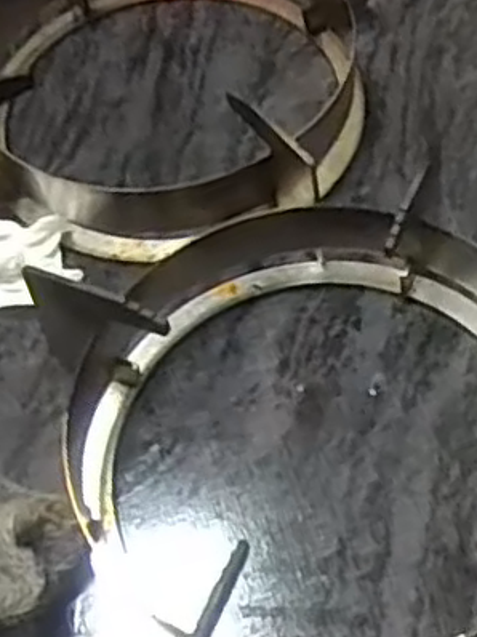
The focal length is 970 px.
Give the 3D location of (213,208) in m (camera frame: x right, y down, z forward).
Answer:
(-0.011, -0.049, 0.437)

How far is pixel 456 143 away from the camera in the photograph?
49.0cm

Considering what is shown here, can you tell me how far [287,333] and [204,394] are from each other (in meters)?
0.05

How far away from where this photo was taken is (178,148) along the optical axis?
50.5 cm

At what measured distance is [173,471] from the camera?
1.329ft

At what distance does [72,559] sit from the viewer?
1.223 feet

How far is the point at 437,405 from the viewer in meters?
0.41

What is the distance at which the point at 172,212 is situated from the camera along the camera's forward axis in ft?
1.43

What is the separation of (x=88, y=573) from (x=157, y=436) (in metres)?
0.07

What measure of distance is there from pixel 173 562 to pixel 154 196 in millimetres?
156

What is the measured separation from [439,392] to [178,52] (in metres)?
0.25

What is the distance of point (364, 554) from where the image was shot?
0.38 meters

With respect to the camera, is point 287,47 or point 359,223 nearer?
point 359,223

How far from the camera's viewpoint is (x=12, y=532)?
0.36m

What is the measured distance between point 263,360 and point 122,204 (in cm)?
9.4

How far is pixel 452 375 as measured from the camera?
415mm

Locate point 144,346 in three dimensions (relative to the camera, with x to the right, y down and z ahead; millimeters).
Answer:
(-40, 12, 428)

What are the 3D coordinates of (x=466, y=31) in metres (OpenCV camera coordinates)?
(0.127, -0.161, 0.529)

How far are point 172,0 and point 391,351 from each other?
0.869 ft
